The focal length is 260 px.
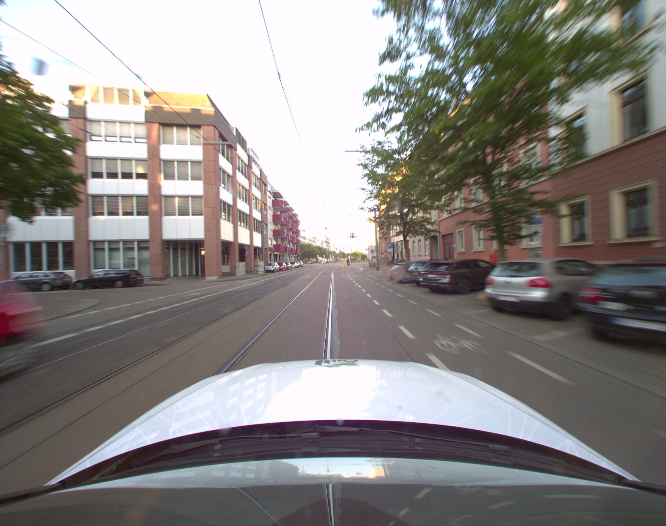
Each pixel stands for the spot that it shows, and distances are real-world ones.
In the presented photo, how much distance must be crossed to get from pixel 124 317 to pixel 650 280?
496 inches

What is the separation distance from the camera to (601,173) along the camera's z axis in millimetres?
10228

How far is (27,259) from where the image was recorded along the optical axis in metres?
24.9

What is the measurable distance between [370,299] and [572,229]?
979 centimetres

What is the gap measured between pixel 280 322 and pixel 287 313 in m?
1.10

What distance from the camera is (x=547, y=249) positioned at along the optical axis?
509 inches

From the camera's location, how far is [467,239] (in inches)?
811

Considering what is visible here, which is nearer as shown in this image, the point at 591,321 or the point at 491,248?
the point at 591,321

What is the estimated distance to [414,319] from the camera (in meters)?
6.74

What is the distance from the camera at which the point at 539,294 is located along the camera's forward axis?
6.17 m

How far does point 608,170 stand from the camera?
9.91m

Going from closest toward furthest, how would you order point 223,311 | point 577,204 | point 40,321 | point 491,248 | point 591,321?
point 40,321, point 591,321, point 223,311, point 577,204, point 491,248

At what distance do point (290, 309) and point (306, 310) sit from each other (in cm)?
57

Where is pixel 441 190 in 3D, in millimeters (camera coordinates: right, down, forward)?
(4226, -2801, 10290)

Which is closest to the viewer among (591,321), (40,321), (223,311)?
(40,321)

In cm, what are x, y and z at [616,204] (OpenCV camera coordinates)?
(1050, -214, 976)

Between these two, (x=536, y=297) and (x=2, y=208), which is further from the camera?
(x=2, y=208)

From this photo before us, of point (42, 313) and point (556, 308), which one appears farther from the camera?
point (556, 308)

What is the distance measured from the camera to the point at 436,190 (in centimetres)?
1042

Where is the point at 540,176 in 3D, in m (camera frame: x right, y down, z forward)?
(6.19, -2.54, 7.87)

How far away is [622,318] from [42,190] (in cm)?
1997

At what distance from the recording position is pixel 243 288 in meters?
16.0

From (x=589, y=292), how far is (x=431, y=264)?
7532 mm
